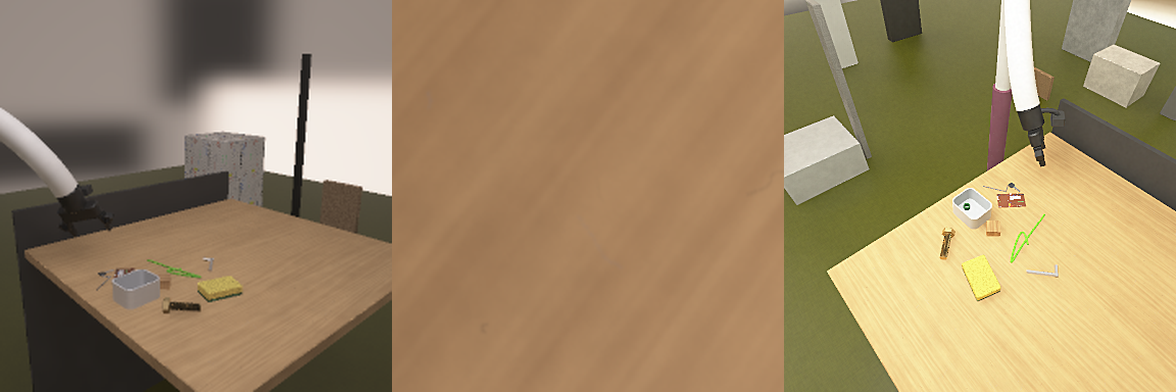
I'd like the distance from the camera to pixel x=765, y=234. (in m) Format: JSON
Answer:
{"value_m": 0.213}
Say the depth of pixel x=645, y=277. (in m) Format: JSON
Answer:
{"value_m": 0.205}
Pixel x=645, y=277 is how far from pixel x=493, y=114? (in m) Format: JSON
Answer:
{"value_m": 0.044}
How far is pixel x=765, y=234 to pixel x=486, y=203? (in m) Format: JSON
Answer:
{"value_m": 0.058}
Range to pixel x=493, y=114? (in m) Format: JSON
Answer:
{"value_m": 0.199}
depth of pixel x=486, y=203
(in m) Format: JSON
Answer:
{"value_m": 0.197}
